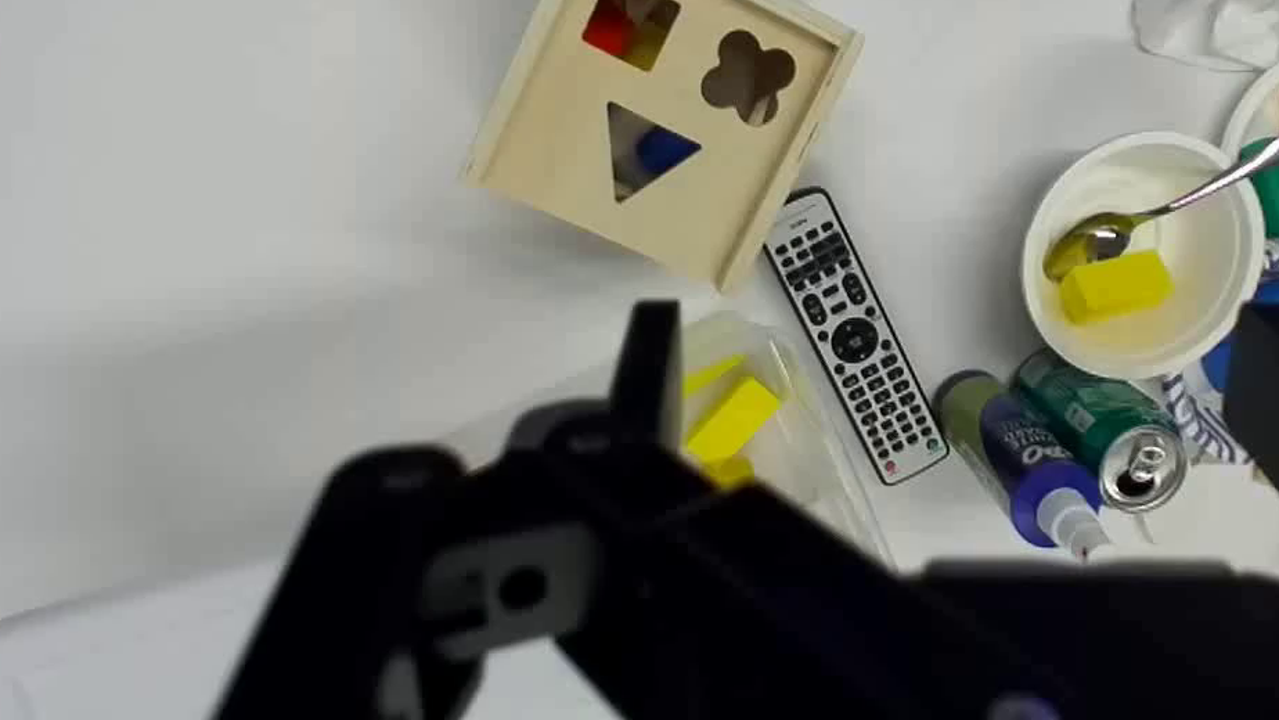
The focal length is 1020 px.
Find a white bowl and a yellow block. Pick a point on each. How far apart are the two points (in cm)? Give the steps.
White bowl: at (1145, 168), depth ~ 62.2 cm
Yellow block: at (1120, 285), depth ~ 63.2 cm
Gap across the image ~ 7.4 cm
Depth gap = 63.2 - 62.2 = 1.0 cm
Straight-line distance = sqrt(gap across the image**2 + depth gap**2) = sqrt(7.4**2 + 1.0**2) = 7.5 cm
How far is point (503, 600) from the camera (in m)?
0.113
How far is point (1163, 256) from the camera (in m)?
0.655
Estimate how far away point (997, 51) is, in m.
0.621
